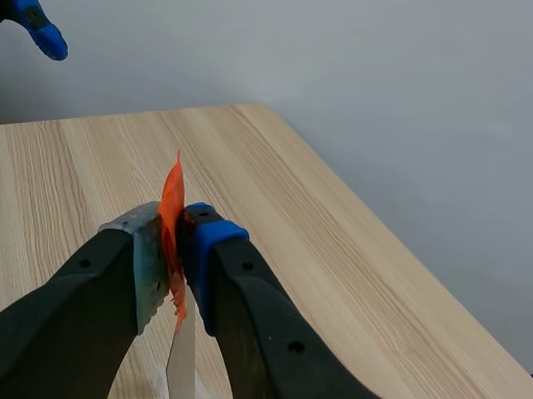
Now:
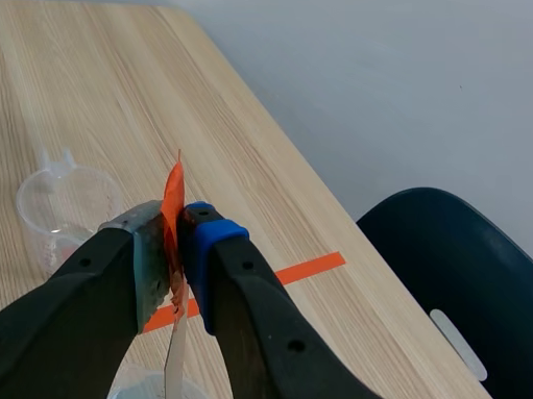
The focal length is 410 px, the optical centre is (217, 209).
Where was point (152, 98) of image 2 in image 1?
[253, 226]
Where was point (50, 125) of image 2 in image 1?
hidden
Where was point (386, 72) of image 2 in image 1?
[503, 155]
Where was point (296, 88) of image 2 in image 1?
[393, 176]
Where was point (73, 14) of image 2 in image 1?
[150, 125]
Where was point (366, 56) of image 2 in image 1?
[479, 140]
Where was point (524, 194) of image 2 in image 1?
out of view
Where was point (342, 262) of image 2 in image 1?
out of view
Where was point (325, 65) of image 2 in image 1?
[428, 151]
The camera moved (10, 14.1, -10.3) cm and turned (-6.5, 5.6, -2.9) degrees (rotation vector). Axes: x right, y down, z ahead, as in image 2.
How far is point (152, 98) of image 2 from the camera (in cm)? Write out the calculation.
Match in image 1: (253, 226)
Lens distortion: small
Without the rotation = (253, 226) rotated by (6.5, -5.6, 2.9) degrees = (213, 180)
Shift in y = 180 - 98 = 82 px
Pixels from centre = 180 - 209 = -29 px
Depth = (focal length * move down - pixels from centre * move ahead) / shift = (410 * 14.1 - (-29) * (-10.3)) / 82 = (5781 - 298.7) / 82 = 5482.3 / 82 = 66.9 cm
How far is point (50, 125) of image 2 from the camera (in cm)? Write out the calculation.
Match in image 1: hidden, so can't triangulate
Depth by eye ~ 55.9 cm
